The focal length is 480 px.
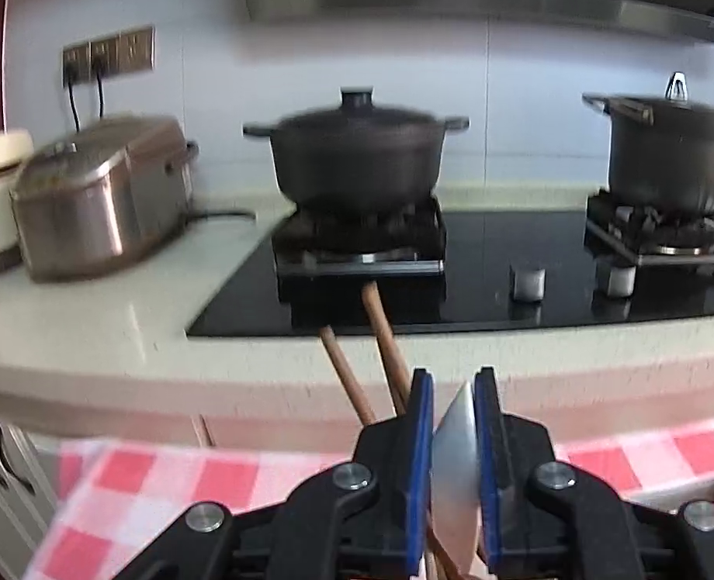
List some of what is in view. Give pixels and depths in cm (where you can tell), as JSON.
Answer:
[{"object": "black gas hob", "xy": [519, 291], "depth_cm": 46.9}, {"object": "white spoon", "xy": [454, 478]}, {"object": "kitchen counter", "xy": [67, 315], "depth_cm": 53.0}]

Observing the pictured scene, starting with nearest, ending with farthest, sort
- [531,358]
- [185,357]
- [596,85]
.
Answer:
[531,358] < [185,357] < [596,85]

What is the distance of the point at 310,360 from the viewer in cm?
41.5

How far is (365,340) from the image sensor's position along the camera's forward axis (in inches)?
17.21

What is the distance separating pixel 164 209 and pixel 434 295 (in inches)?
18.43

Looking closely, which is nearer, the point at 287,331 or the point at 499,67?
the point at 287,331

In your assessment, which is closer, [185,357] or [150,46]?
[185,357]

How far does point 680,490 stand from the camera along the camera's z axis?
0.163 metres

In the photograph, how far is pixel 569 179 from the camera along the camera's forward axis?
87.6 cm

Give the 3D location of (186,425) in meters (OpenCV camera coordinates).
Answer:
(-0.170, 0.130, 0.436)

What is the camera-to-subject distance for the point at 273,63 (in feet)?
2.764

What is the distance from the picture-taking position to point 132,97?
885 millimetres

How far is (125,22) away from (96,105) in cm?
18.6

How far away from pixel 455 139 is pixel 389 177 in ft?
1.240

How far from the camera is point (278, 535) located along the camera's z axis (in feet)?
0.223

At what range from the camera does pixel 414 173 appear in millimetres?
573

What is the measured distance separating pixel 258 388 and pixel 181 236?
0.515 m

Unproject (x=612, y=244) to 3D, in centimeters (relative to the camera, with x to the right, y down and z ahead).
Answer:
(36.2, -6.4, 61.2)
